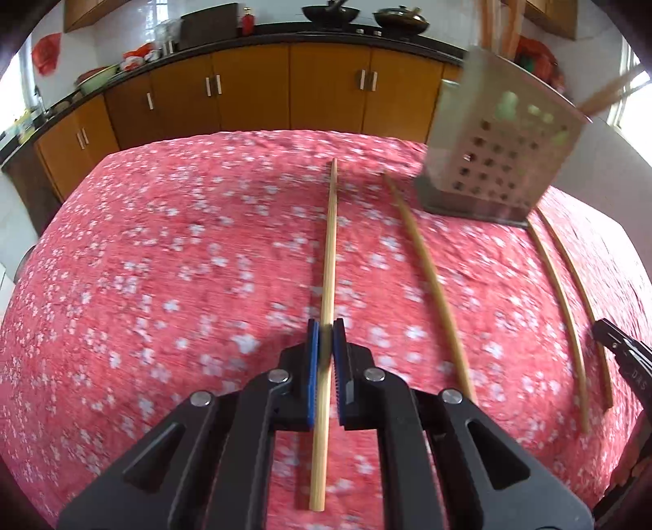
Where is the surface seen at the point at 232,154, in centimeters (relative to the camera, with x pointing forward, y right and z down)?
(24.1, -10.2, -12.2)

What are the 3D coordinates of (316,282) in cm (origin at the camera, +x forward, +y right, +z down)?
(15.1, -0.5, 1.0)

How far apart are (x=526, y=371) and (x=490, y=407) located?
4.1cm

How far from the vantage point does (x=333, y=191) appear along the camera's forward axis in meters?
0.199

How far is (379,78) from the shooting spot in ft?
3.119

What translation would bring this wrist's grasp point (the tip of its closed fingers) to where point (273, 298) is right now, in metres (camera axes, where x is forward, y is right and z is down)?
(0.012, -0.030, -0.016)

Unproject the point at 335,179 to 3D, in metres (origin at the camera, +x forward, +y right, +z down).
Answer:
(0.210, 0.009, -0.076)

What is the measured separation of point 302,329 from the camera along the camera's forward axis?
0.435ft

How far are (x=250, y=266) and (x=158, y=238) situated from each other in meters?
0.088

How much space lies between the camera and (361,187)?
21.2 centimetres

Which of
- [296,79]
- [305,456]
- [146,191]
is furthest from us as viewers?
[296,79]

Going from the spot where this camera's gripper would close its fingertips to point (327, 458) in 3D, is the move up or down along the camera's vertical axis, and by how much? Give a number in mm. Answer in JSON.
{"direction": "down", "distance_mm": 55}

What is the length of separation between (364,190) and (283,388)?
180 mm

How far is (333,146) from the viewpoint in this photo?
25.7cm

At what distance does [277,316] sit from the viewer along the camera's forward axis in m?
0.136

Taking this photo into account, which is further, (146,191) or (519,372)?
(146,191)

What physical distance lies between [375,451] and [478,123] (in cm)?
20.6

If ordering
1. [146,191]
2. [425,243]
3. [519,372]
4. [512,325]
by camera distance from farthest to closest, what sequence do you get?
1. [146,191]
2. [425,243]
3. [512,325]
4. [519,372]

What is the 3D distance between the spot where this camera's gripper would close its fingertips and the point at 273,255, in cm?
6.2

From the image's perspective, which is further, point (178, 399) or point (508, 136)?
point (508, 136)

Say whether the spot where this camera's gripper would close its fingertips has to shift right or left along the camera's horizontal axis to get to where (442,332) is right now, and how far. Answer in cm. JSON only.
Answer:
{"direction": "right", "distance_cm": 7.0}

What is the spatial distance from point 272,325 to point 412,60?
133.2 centimetres

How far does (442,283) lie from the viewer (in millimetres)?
155

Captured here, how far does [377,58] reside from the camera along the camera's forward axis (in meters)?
0.860

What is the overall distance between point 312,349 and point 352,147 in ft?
0.782

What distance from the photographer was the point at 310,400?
0.068m

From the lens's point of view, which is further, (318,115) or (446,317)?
(318,115)
